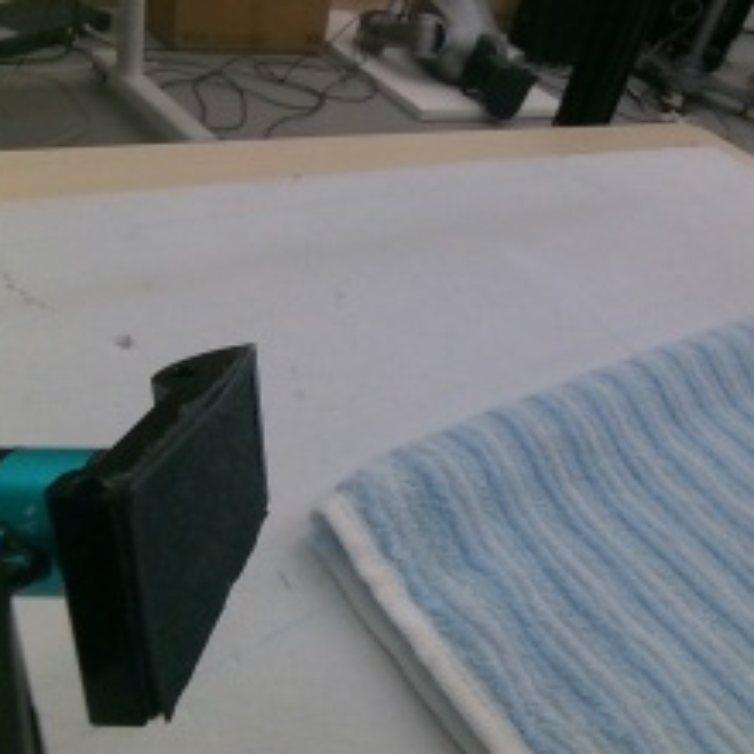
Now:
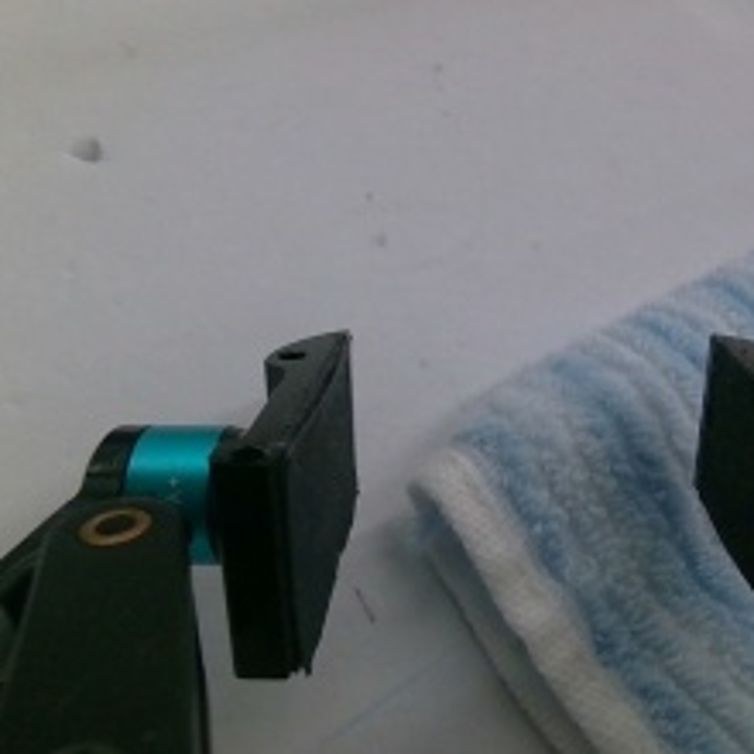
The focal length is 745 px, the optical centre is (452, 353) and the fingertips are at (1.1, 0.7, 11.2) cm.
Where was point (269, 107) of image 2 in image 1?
[233, 317]
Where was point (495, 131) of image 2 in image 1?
[374, 332]
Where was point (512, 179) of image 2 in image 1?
[383, 360]
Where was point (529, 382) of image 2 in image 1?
[381, 460]
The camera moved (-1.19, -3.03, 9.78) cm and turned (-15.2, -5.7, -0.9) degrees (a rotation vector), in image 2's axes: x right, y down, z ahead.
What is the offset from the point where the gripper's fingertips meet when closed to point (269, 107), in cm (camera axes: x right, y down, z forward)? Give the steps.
Same point in image 1: (233, 317)
Lens distortion: small
Corrected for the turn = (233, 317) rotated by (15.2, 5.7, 0.9) degrees = (305, 112)
Parallax in x = 305 − 269 = 36 px
Pixels from centre = 305 − 452 = -147 px
Depth = (focal length × move right − pixels from centre × move ahead) ÷ parallax = (745 × (-1.19) − (-147) × 9.78) ÷ 36 = (-886.55 − (-1437.66)) ÷ 36 = 551.11 ÷ 36 = 15.3 cm
Right of the camera = (x − centre x) × depth ÷ focal length = (269 − 452) × 15.3 ÷ 745 = -3.8 cm
Down from the camera = (y − centre y) × depth ÷ focal length = (107 − 353) × 15.3 ÷ 745 = -5.1 cm
Offset = (right, down, depth) − fingertips = (-3.8, -5.1, 15.3) − (1.1, 0.7, 11.2) = (-4.9, -5.8, 4.1) cm
Would the fingertips close on that exact spot? no
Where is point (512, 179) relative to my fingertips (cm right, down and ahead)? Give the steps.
Same point in image 1: (383, 360)
Lens distortion: small
Corrected for the turn = (383, 360) rotated by (15.2, 5.7, 0.9) degrees = (458, 158)
Parallax in x = 458 − 512 = -54 px
Pixels from centre = 458 − 452 = 6 px
Depth = (focal length × move right − pixels from centre × move ahead) ÷ parallax = (745 × (-1.19) − 6 × 9.78) ÷ (-54) = (-886.55 − 58.68) ÷ (-54) = -945.23 ÷ (-54) = 17.5 cm
Right of the camera = (x − centre x) × depth ÷ focal length = (512 − 452) × 17.5 ÷ 745 = 1.4 cm
Down from the camera = (y − centre y) × depth ÷ focal length = (179 − 353) × 17.5 ÷ 745 = -4.1 cm
Offset = (right, down, depth) − fingertips = (1.4, -4.1, 17.5) − (1.1, 0.7, 11.2) = (0.3, -4.8, 6.3) cm
Would the fingertips close on that exact spot? no
